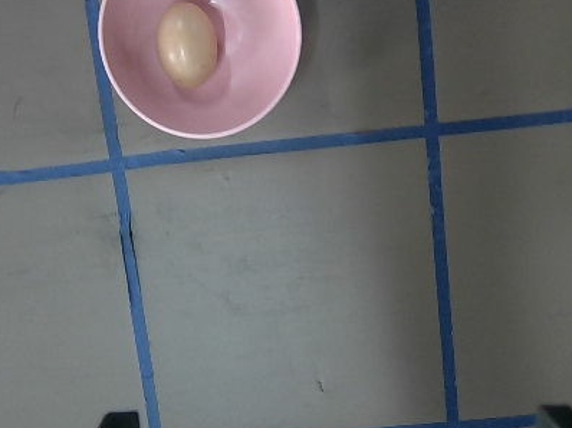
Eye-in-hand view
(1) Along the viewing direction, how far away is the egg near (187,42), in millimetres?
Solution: 466 mm
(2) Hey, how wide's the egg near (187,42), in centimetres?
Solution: 4.2 cm
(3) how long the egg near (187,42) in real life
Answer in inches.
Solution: 2.3 in
